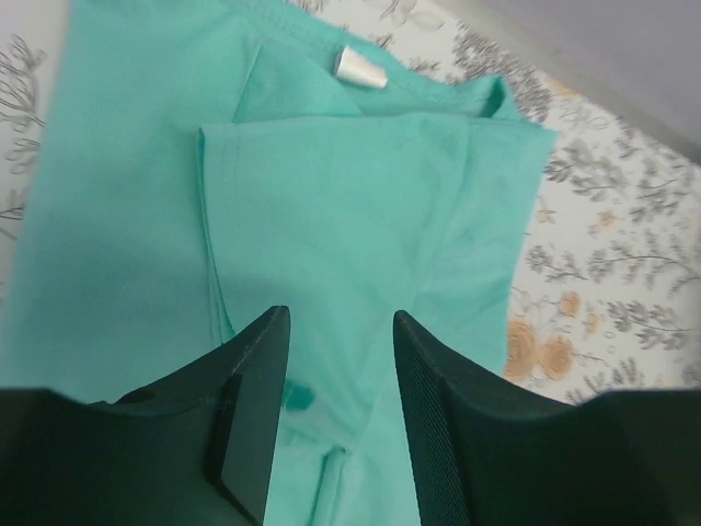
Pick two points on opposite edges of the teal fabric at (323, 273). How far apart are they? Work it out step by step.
True size ≈ 25.7 cm
Opposite edges: (29, 207), (505, 314)
Apparent size = √((505 − 29)² + (314 − 207)²) = 488 px
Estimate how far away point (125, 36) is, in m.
0.183
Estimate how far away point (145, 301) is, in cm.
18.9
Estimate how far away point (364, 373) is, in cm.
23.4
